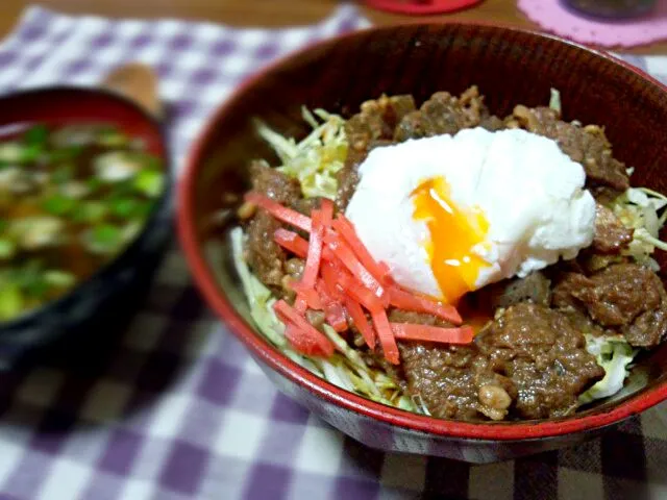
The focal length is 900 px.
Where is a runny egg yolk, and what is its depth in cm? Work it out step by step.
Location: (450, 238)
Edge pixels: (434, 177), (465, 293)
Size in the image = √((465 - 434)² + (293 - 177)²) = 120 px
Physical size ≈ 3.3 cm
Depth = focal length × physical size / size in the image = 900 × 3.3 / 120 = 24.8 cm
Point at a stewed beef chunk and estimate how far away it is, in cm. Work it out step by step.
Location: (268, 225)
Edge pixels: (266, 284), (271, 168)
Size in the image = √((271 - 266)² + (284 - 168)²) = 116 px
Physical size ≈ 3.5 cm
Depth = focal length × physical size / size in the image = 900 × 3.5 / 116 = 27.2 cm
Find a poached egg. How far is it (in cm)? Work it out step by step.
Location: (471, 209)
Edge pixels: (348, 218), (594, 201)
Size in the image = √((594 - 348)² + (218 - 201)²) = 247 px
Physical size ≈ 6.8 cm
Depth = focal length × physical size / size in the image = 900 × 6.8 / 247 = 24.8 cm
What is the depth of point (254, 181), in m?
0.279
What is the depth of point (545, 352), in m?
0.240
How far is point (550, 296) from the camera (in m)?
0.261
